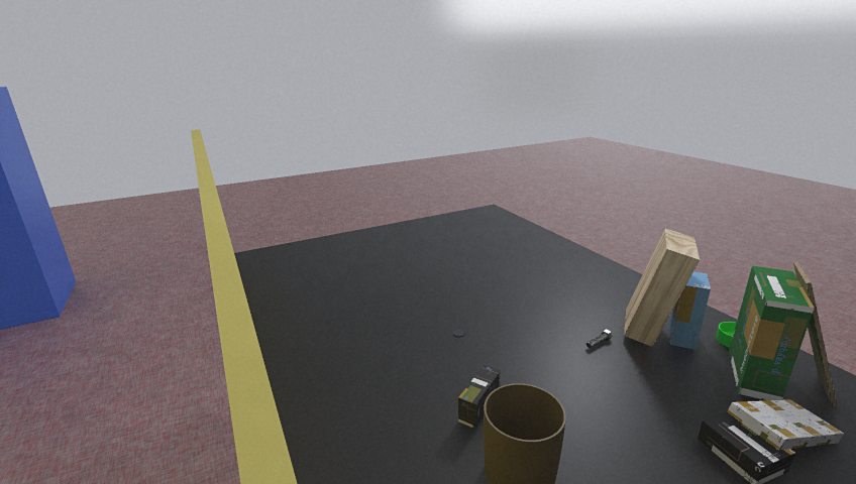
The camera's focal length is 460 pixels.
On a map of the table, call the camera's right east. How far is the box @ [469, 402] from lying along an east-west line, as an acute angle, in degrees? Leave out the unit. 58
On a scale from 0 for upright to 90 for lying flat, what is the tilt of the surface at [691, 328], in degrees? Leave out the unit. 0
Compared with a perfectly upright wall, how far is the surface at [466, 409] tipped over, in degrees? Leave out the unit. 0
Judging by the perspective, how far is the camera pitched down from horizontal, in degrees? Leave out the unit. 23
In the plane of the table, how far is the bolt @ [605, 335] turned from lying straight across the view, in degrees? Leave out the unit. 35
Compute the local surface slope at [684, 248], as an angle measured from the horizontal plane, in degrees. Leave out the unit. 13
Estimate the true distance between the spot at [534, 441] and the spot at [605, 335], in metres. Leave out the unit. 0.372
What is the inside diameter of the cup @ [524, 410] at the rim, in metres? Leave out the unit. 0.085
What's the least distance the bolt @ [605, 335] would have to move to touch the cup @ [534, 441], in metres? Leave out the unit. 0.245
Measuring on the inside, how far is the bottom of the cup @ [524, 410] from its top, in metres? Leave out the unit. 0.093
